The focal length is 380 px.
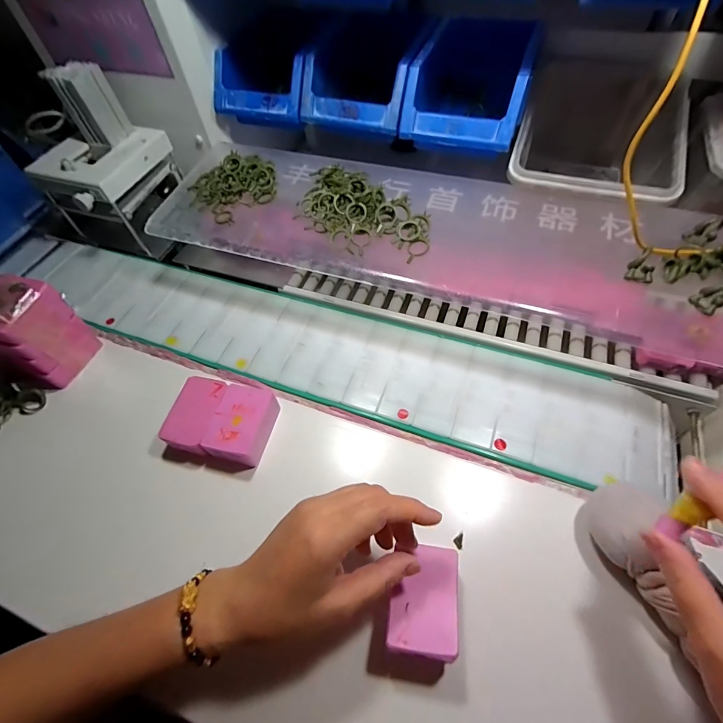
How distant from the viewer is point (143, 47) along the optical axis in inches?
17.66

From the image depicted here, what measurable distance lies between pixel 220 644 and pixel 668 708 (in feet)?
0.996

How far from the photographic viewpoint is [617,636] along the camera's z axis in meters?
0.282

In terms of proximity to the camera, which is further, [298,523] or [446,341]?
[446,341]

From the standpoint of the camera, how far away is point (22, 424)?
1.344 feet

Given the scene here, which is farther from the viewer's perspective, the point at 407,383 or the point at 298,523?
the point at 407,383

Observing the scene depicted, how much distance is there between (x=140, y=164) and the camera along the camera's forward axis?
0.481m

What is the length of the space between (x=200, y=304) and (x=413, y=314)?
268 millimetres

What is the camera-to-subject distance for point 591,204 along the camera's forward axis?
0.379m

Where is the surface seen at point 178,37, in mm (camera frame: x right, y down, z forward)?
(-209, -369, 427)

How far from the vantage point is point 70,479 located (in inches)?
18.91

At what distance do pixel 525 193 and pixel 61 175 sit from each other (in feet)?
1.772

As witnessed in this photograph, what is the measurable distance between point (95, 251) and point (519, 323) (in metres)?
0.582

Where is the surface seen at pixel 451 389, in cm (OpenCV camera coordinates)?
(9.3, 2.8, 38.6)

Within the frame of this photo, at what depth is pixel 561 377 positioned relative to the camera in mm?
383

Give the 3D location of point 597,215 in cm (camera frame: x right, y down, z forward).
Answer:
(23.4, -14.5, 37.2)

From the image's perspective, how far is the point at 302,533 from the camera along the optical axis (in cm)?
23.3

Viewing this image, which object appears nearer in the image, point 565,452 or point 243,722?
point 243,722

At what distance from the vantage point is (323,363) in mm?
413

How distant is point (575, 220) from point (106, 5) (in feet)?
1.869

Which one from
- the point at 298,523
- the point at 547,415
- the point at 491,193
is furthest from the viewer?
the point at 491,193

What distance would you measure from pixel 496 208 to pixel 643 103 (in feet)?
0.874

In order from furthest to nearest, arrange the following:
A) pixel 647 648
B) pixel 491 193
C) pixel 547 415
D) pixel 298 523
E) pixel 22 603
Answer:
pixel 22 603
pixel 491 193
pixel 547 415
pixel 647 648
pixel 298 523
